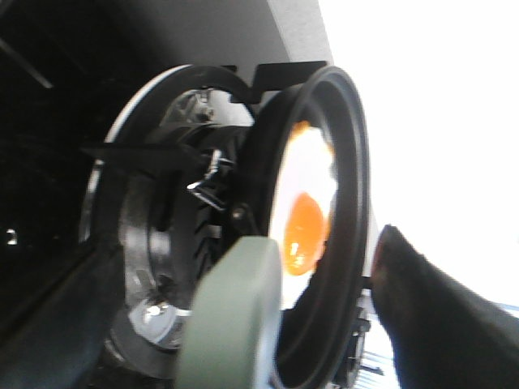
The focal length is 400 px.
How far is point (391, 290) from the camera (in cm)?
9.4
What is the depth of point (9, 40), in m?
0.15
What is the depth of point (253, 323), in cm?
8.1
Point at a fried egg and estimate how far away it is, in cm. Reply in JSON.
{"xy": [307, 214], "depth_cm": 21.9}
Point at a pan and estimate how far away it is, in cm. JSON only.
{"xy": [348, 219], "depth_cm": 27.8}
